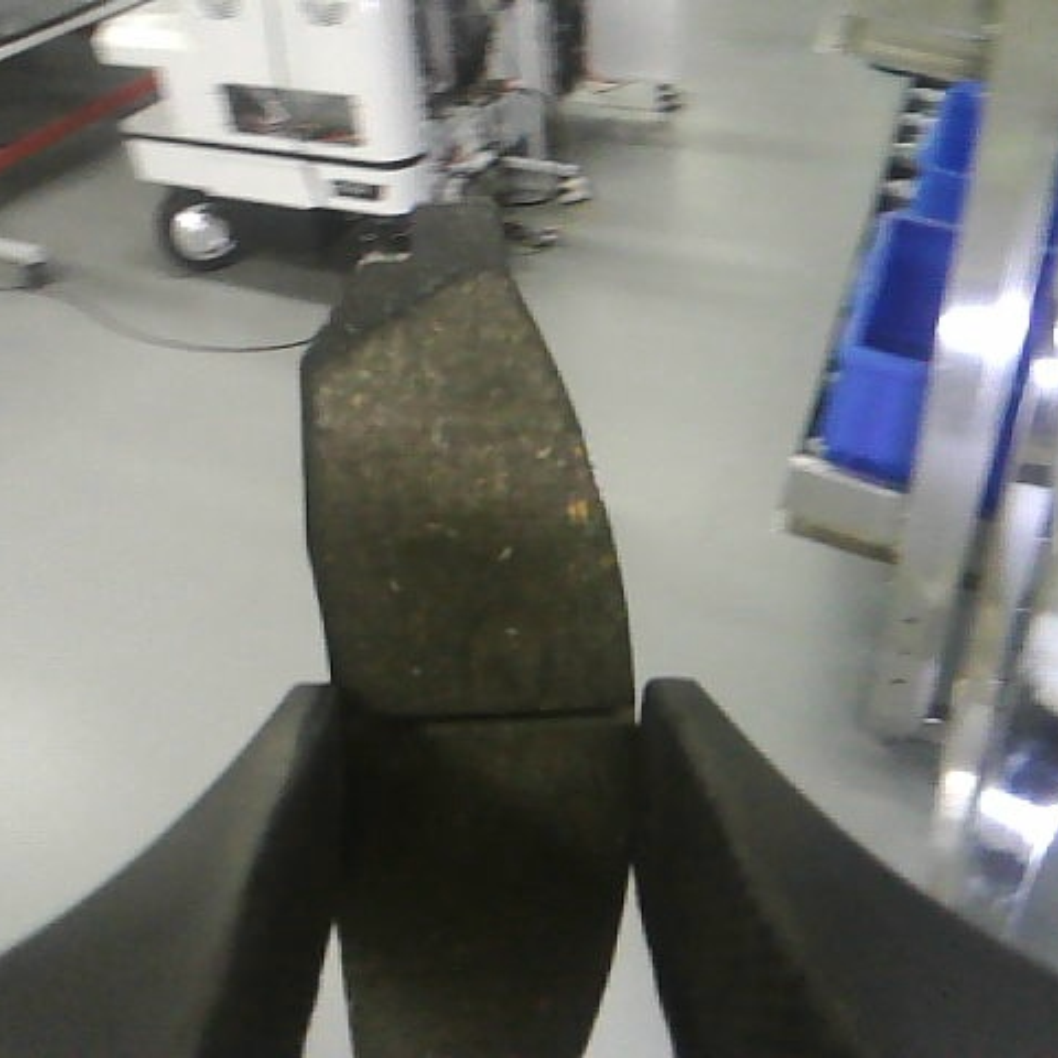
Does the small black wheel at 197,225 measure less than 0.07 m from side to side? -> No.
The small black wheel at 197,225 — depth? -> ~2.35 m.
